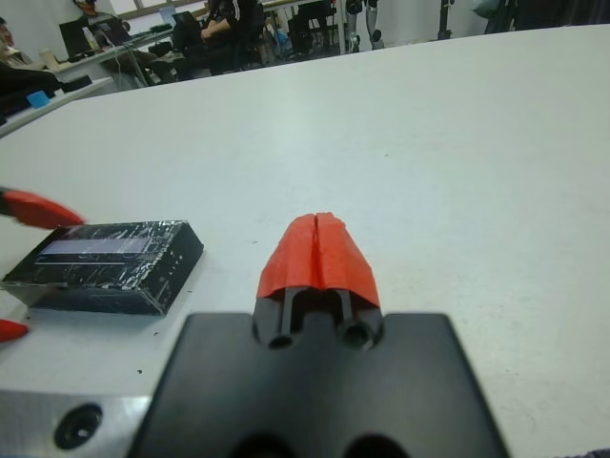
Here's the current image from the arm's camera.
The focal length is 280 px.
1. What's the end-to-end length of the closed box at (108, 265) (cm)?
~11.2 cm
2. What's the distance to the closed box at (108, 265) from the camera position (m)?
~0.158 m
